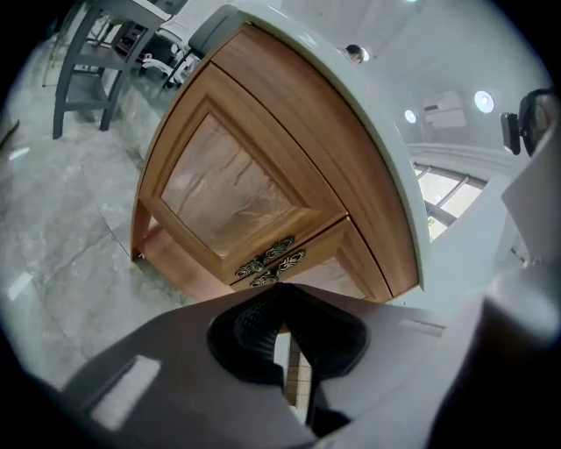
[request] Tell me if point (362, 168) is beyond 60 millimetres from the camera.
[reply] yes
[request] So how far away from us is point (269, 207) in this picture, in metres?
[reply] ~0.178 metres
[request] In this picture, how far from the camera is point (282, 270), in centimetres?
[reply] ~22.2 centimetres
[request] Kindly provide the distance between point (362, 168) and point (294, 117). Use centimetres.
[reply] ~9.7 centimetres
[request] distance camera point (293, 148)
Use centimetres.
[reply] ~13.9 centimetres
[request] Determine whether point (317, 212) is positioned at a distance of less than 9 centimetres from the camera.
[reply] no
